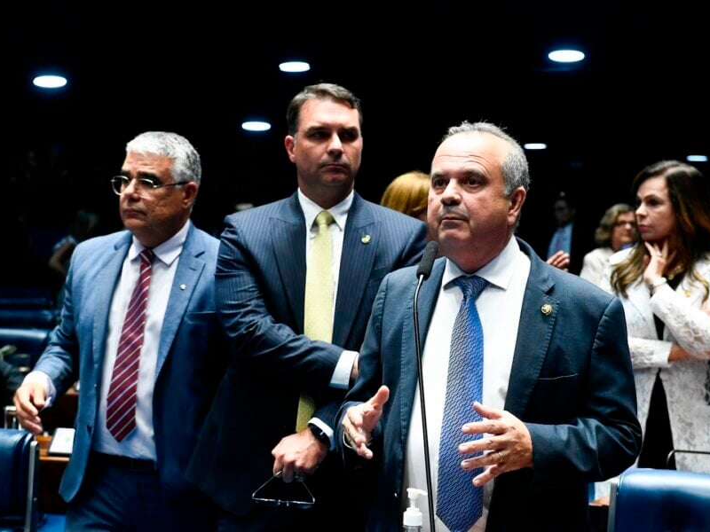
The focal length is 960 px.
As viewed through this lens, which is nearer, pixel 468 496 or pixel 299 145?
pixel 468 496

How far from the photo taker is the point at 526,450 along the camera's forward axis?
166cm

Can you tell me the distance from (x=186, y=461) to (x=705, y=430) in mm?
1594

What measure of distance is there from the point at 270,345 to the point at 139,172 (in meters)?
0.84

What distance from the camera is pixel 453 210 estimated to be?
74.5 inches

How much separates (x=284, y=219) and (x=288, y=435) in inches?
22.7

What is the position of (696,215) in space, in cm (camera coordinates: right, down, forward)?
(111, -16, 315)

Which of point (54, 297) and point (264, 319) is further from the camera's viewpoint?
point (54, 297)

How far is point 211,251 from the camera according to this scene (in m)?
2.91

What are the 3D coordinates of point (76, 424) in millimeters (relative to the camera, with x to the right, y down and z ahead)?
(-803, 457, 2765)

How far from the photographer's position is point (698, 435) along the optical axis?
3020 millimetres

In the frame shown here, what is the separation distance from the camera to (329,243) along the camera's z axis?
8.32ft

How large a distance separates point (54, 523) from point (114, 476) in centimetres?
176

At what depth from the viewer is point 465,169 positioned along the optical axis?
192cm

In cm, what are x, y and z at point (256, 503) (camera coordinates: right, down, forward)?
(-25, 61, 247)

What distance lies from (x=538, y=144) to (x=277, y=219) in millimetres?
5851

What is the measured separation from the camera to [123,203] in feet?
9.32

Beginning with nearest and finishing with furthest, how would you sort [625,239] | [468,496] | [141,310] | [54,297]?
[468,496], [141,310], [625,239], [54,297]

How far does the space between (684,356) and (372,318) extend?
1409 mm

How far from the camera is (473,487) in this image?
5.90ft

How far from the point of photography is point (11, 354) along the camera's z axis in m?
4.74

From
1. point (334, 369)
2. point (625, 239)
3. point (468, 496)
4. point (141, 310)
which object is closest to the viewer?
point (468, 496)

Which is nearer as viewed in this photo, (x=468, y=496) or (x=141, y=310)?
(x=468, y=496)
